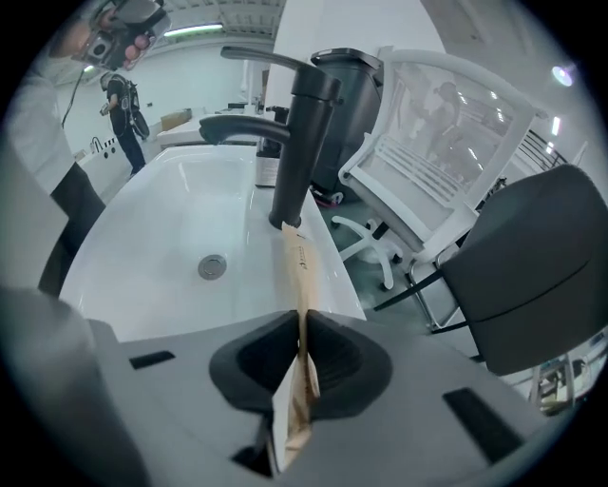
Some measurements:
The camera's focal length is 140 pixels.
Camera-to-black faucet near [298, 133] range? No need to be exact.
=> 4 inches
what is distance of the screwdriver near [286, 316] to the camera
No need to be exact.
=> This image doesn't seem to have a screwdriver in it.
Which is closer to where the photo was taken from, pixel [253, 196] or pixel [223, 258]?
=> pixel [253, 196]
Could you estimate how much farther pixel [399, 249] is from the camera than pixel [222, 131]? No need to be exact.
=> 29 inches
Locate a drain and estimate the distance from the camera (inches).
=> [212, 267], 10 inches
